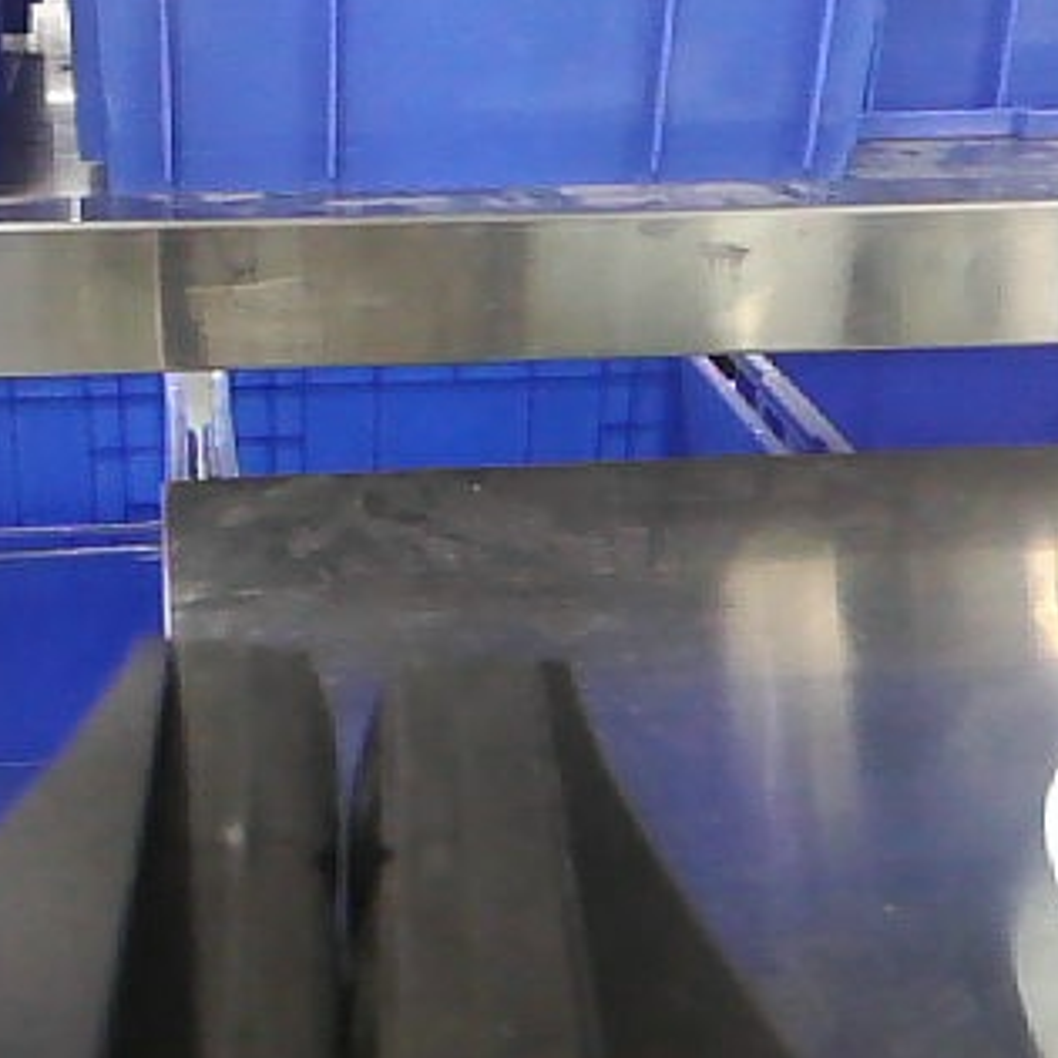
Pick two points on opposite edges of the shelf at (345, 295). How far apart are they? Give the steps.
Physical size: about 5.9 cm
Endpoints: (344, 216), (347, 364)
Apparent size = sqrt((347 - 344)^2 + (364 - 216)^2) = 148 px
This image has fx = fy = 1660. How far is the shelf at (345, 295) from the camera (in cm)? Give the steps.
Depth = focal length * physical size / apparent size = 1660 * 5.9 / 148 = 66.2 cm
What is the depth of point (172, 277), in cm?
61.4
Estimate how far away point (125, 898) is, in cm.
8.2
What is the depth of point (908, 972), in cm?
38.0
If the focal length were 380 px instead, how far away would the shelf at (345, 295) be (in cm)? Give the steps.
Depth = focal length * physical size / apparent size = 380 * 5.9 / 148 = 15.1 cm
